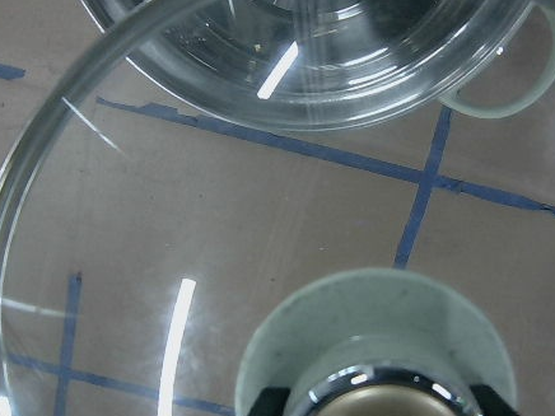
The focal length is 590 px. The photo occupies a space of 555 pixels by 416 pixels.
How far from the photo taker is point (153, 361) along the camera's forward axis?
499 millimetres

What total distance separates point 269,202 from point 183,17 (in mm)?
274

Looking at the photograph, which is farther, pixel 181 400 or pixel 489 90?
pixel 181 400

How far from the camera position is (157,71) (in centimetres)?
29.7

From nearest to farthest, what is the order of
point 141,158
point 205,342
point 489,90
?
1. point 489,90
2. point 141,158
3. point 205,342

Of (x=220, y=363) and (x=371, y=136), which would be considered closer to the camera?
(x=371, y=136)

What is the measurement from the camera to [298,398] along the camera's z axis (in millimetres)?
128

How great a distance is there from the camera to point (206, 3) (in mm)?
178

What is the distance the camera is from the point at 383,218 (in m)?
0.44

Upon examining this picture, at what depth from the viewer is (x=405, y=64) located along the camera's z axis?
29.8 centimetres

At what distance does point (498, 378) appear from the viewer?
145 millimetres

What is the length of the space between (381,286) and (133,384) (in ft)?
1.35

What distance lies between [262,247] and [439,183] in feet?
0.47

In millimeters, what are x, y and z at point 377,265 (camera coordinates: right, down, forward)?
(77, 44, 453)

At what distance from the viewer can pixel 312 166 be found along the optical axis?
43.6 centimetres

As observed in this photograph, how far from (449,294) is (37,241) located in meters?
0.40

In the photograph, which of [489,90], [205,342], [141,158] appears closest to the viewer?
[489,90]

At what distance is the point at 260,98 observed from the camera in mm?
305

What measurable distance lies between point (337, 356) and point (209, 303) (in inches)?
13.84

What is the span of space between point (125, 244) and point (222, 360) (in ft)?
0.40

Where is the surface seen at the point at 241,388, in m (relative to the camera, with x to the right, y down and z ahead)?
(-0.009, 0.045, 0.151)

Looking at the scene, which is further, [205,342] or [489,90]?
[205,342]

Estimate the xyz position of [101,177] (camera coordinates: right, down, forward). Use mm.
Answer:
(-131, -23, 456)
